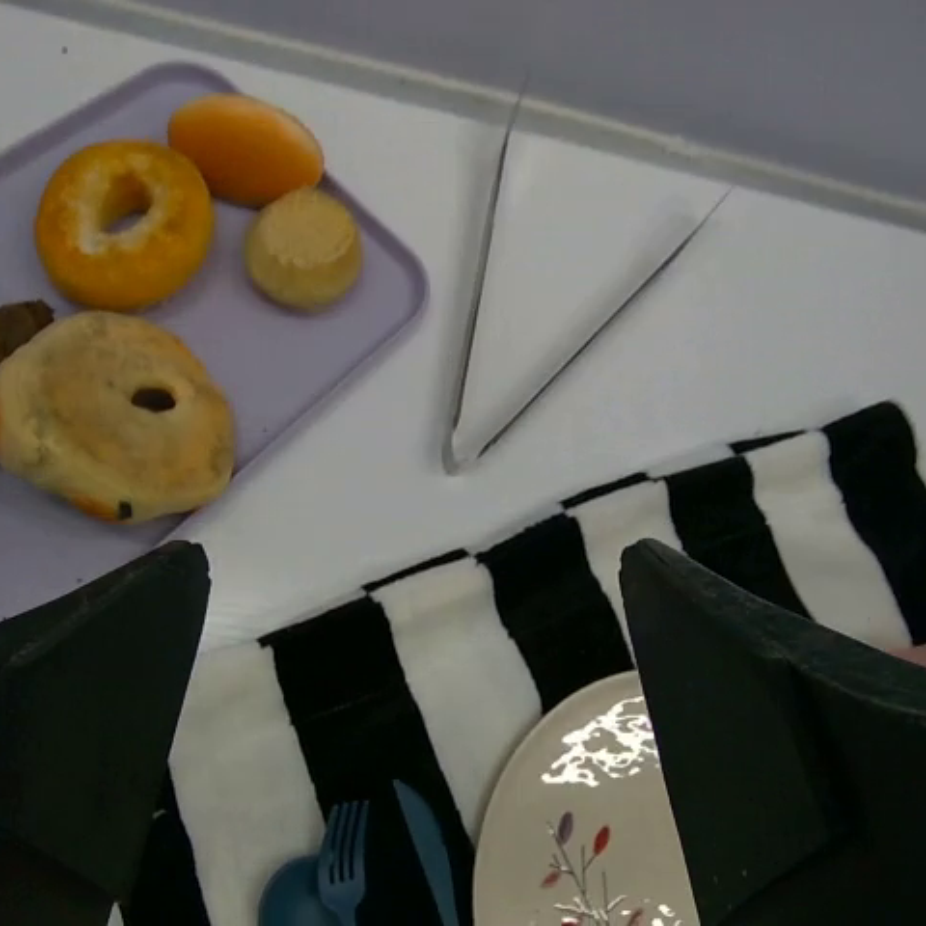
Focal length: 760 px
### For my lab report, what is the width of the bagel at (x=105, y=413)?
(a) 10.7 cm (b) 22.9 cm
a

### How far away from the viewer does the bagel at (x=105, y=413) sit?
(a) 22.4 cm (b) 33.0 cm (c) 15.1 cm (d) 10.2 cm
b

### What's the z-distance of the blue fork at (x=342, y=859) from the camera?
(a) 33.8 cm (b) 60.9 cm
a

